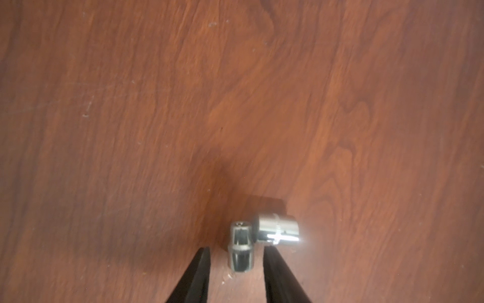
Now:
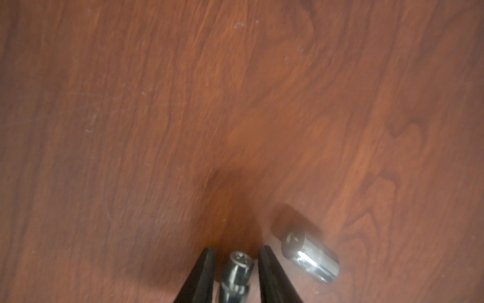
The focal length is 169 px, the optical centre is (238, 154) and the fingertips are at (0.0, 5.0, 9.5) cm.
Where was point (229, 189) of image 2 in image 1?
[211, 162]
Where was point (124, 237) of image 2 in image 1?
[119, 210]
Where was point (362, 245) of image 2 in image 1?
[329, 206]
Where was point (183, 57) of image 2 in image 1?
[167, 51]
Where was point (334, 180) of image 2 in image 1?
[300, 151]
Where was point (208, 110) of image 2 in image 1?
[190, 94]
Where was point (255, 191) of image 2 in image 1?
[234, 163]
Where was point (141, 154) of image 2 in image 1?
[132, 135]
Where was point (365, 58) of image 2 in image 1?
[318, 49]
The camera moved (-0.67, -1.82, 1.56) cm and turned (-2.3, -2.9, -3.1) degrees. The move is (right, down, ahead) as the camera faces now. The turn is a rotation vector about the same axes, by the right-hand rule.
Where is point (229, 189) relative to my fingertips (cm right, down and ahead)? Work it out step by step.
Same point in image 1: (211, 162)
Lens distortion: small
Without the rotation = (211, 162) rotated by (2.3, 2.9, 3.1) degrees = (220, 154)
Shift in y = 154 - 189 = -35 px
Pixels from centre = 154 - 154 = 0 px
Depth = (focal length * move down - pixels from centre * move ahead) / shift = (169 * (-1.82) - 0 * 1.56) / (-35) = (-307.58 - 0) / (-35) = -307.58 / (-35) = 8.8 cm
Right of the camera = (x - centre x) * depth / focal length = (229 - 238) * 8.8 / 169 = -0.5 cm
Down from the camera = (y - centre y) * depth / focal length = (189 - 154) * 8.8 / 169 = 1.8 cm
From the fingertips = (right, down, depth) - fingertips = (-0.5, 1.8, 8.8) - (0.0, 5.0, 9.5) = (-0.5, -3.2, -0.7) cm
Would closing now pinch that exact spot? no
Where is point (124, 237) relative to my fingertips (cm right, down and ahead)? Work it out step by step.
Same point in image 1: (119, 210)
Lens distortion: small
Without the rotation = (119, 210) rotated by (2.3, 2.9, 3.1) degrees = (130, 195)
Shift in y = 195 - 237 = -42 px
Pixels from centre = 195 - 154 = 41 px
Depth = (focal length * move down - pixels from centre * move ahead) / shift = (169 * (-1.82) - 41 * 1.56) / (-42) = (-307.58 - 63.96) / (-42) = -371.54 / (-42) = 8.8 cm
Right of the camera ≈ -6.0 cm
Down from the camera ≈ 4.1 cm
From the fingertips = (right, down, depth) - fingertips = (-6.0, 4.1, 8.8) - (0.0, 5.0, 9.5) = (-6.0, -0.9, -0.7) cm
Would closing now pinch that exact spot? no
